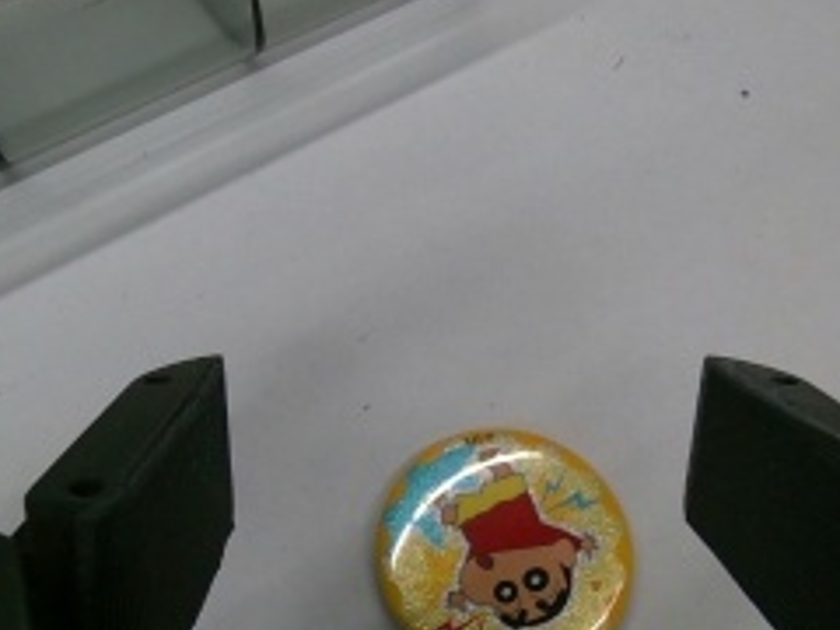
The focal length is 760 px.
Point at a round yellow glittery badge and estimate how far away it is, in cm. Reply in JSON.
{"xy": [502, 533], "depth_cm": 12.7}
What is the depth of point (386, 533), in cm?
12.9
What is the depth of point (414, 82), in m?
0.170
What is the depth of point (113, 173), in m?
0.158
